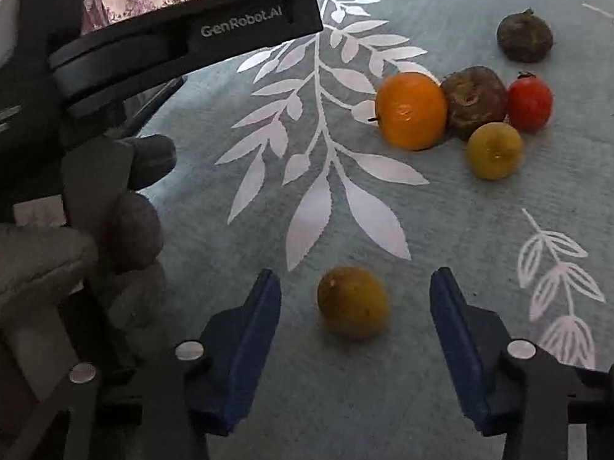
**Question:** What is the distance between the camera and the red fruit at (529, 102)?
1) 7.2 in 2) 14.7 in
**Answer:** 1

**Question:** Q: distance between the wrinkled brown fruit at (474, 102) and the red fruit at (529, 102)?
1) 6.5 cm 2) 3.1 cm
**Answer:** 2

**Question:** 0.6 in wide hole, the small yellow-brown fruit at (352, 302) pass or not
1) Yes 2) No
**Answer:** 2

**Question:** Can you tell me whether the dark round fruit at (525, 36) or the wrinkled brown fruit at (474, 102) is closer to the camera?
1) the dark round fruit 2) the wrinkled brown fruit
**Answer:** 2

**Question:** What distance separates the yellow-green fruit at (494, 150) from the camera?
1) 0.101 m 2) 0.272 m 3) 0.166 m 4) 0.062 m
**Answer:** 3

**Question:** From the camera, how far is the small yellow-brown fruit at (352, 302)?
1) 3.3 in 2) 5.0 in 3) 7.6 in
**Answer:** 2

